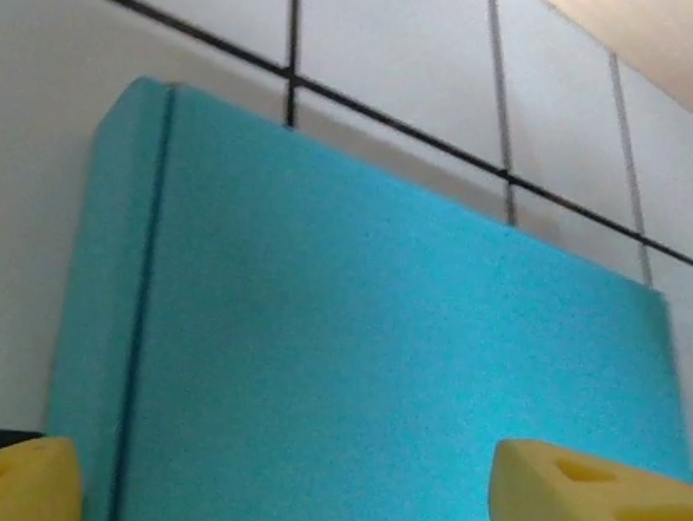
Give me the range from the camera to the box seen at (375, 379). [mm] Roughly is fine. 138 millimeters
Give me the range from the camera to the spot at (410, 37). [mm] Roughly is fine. 225 millimeters
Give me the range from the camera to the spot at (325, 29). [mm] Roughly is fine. 196 millimeters
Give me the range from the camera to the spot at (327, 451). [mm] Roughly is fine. 125 millimeters
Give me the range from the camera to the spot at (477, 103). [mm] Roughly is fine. 244 millimeters
